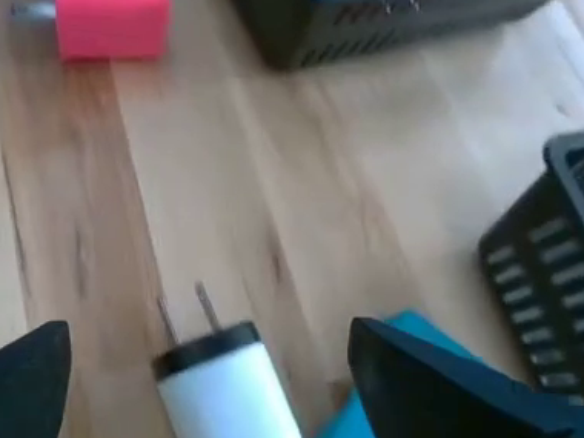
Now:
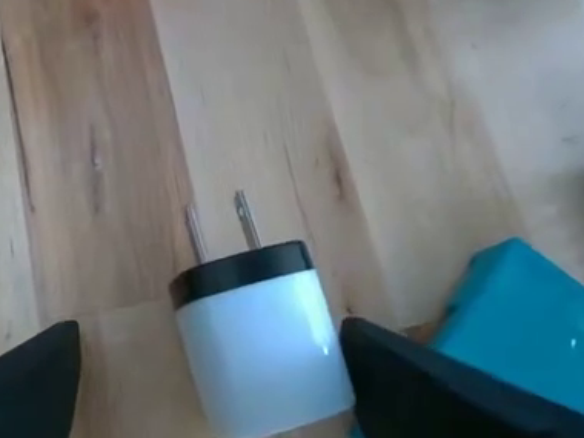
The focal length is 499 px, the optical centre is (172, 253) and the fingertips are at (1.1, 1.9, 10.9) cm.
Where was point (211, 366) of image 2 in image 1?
[189, 424]
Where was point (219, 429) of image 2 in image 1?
out of view
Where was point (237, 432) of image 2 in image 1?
out of view
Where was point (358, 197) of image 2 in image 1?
[293, 281]
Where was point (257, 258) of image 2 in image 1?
[220, 339]
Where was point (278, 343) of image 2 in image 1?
[241, 404]
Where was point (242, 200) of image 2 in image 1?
[201, 288]
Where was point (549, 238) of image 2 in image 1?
[438, 308]
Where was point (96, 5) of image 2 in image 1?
[79, 123]
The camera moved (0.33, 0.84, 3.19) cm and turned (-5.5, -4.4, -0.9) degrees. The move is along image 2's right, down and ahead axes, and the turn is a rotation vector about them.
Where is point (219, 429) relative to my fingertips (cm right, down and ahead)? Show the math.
Same point in image 1: out of view, so can't triangulate
Depth ≈ 9.8 cm
Right of the camera = (x − centre x) × depth / focal length = (219 − 172) × 9.8 / 499 = 0.9 cm
Down from the camera = (y − centre y) × depth / focal length = (429 − 253) × 9.8 / 499 = 3.5 cm
Offset = (right, down, depth) − fingertips = (0.9, 3.5, 9.8) − (1.1, 1.9, 10.9) = (-0.2, 1.6, -1.1) cm
Would the fingertips close on that exact spot? maybe
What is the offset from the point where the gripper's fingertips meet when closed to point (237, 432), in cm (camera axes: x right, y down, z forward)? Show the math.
Same point in image 1: out of view, so can't triangulate
Depth ≈ 9.5 cm
Right of the camera = (x − centre x) × depth / focal length = (237 − 172) × 9.5 / 499 = 1.2 cm
Down from the camera = (y − centre y) × depth / focal length = (432 − 253) × 9.5 / 499 = 3.4 cm
Offset = (right, down, depth) − fingertips = (1.2, 3.4, 9.5) − (1.1, 1.9, 10.9) = (0.1, 1.5, -1.4) cm
Would the fingertips close on that exact spot? yes
